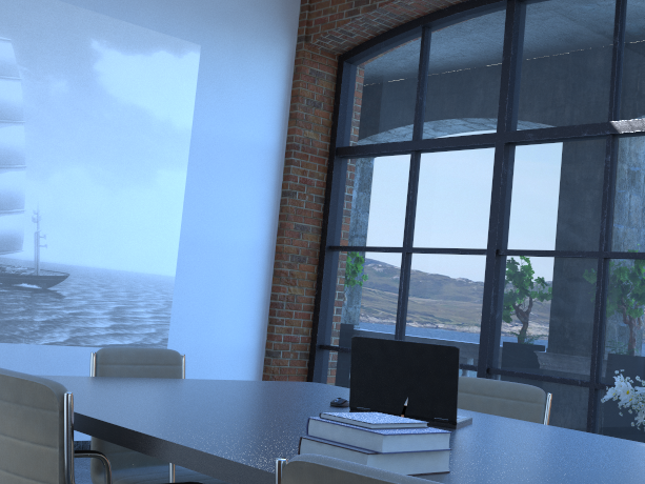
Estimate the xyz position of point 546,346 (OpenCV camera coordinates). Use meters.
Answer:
(1.50, 0.70, 6.25)

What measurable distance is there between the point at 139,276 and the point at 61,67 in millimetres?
1586

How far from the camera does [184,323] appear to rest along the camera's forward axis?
7.15 meters

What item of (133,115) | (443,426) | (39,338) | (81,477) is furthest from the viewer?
(133,115)

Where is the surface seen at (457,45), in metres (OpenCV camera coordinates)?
(1.04, -1.51, 7.15)

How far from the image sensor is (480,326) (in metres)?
6.68

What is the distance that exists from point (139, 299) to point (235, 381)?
2807 millimetres

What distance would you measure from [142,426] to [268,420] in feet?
1.69

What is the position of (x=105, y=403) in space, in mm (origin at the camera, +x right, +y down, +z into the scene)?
(-688, 512, 2979)

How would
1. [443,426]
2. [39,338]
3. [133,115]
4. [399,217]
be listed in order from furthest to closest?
[399,217]
[133,115]
[39,338]
[443,426]

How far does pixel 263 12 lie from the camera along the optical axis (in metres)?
7.62

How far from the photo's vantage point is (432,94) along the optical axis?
23.9 ft

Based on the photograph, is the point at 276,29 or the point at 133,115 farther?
the point at 276,29

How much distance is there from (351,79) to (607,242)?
2924 mm

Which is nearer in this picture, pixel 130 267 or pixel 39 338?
pixel 39 338

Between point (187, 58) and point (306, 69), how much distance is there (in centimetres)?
112

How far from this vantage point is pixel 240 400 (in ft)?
11.3

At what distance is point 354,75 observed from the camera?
7.99 m

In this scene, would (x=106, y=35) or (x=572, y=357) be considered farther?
(x=106, y=35)

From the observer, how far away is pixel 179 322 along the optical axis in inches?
280

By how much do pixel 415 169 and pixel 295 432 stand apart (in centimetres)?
480

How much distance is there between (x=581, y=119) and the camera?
20.5 feet

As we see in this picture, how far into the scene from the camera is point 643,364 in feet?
18.7
